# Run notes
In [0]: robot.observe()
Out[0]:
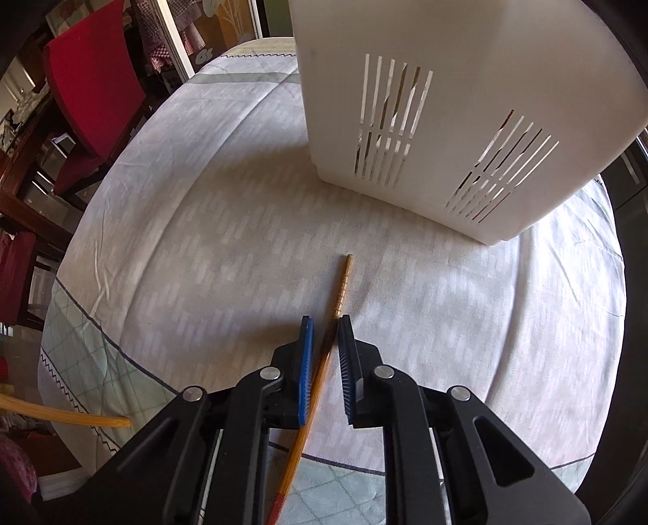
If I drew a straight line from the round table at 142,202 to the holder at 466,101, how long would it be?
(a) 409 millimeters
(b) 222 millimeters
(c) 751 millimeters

(b)

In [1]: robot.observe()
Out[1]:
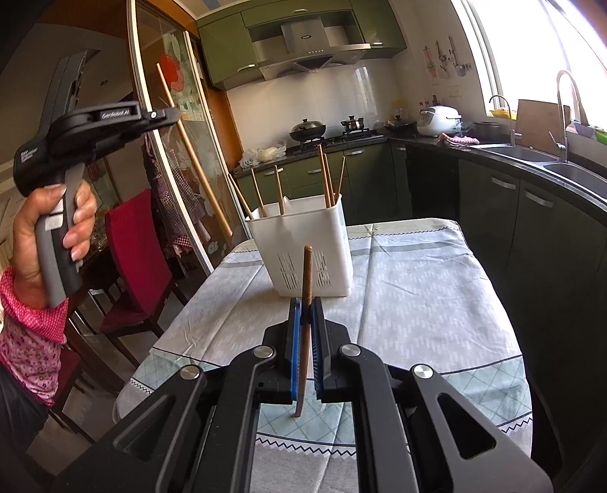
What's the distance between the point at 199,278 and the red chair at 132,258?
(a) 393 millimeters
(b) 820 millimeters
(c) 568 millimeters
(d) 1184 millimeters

(d)

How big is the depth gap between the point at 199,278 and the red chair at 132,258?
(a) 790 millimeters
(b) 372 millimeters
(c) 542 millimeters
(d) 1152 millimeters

(d)

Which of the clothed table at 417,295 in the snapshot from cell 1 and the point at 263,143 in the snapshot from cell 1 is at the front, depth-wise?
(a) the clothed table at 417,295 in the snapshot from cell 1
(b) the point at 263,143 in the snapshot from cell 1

(a)

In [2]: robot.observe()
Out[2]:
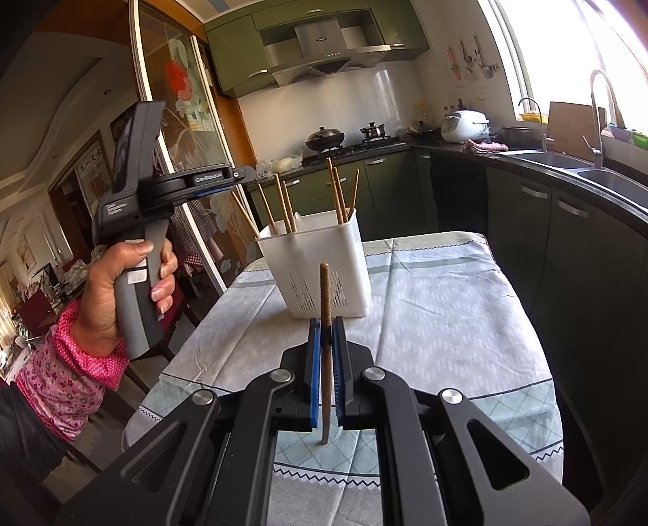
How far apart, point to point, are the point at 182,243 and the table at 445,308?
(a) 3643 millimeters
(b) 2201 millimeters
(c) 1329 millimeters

(c)

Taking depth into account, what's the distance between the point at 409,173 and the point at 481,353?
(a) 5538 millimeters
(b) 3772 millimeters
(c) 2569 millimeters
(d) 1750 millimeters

(d)

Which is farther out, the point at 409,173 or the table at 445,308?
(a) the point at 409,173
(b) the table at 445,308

(a)

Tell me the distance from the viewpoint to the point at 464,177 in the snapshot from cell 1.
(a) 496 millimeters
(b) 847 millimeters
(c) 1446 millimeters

(b)

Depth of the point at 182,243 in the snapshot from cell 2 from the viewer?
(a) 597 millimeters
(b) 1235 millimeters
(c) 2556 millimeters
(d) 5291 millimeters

(b)

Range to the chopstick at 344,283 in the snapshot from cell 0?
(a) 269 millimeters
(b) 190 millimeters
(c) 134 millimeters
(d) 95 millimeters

(c)

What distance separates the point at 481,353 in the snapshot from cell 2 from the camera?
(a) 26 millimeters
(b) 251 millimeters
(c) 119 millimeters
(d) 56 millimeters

(b)

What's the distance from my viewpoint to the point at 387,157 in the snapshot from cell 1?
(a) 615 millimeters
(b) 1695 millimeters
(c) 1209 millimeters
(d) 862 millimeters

(b)

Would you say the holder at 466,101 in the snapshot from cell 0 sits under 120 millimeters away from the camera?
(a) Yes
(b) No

(a)

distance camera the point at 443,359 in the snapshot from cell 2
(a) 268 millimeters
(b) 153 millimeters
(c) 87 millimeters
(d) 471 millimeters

(a)

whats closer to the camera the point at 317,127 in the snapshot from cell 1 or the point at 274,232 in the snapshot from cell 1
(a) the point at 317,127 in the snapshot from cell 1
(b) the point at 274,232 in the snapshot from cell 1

(b)

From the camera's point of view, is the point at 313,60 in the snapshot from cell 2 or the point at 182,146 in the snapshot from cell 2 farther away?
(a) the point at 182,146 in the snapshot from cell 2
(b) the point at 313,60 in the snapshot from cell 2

(b)

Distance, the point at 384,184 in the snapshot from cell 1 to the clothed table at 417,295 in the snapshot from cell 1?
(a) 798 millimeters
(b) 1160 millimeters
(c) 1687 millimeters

(c)

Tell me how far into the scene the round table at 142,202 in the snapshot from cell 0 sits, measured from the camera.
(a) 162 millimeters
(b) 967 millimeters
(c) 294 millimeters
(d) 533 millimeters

(a)

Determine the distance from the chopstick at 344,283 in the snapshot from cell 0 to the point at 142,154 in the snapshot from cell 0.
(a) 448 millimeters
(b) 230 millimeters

(b)

